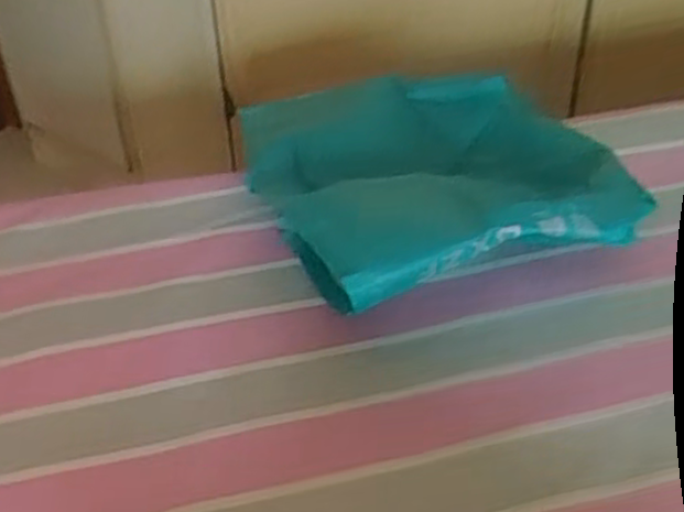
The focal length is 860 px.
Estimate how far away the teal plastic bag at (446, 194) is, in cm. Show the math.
Endpoints: (282, 233), (610, 149)
Actual size ~ 32.7 cm
Apparent size = sqrt((610 - 282)**2 + (233 - 149)**2) = 339 px
Distance from the camera = focal length * actual size / apparent size = 860 * 32.7 / 339 = 83.0 cm
